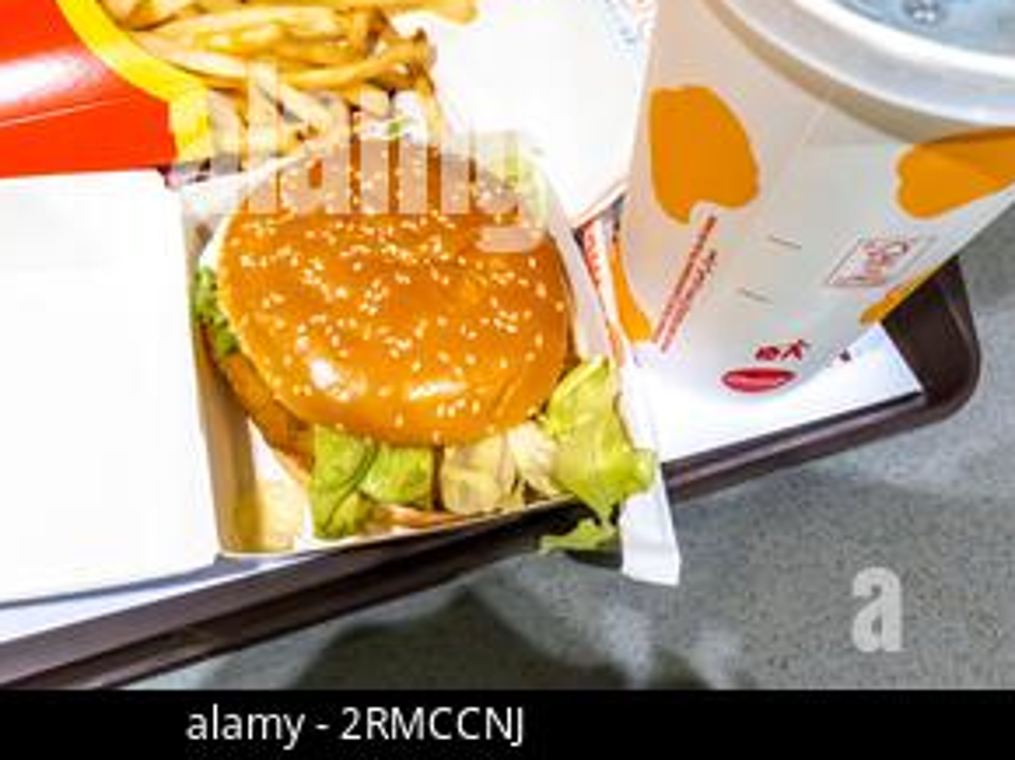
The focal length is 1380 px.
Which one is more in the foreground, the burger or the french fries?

burger

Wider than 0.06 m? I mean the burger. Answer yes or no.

yes

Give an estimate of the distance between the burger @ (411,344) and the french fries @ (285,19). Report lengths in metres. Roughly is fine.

0.11

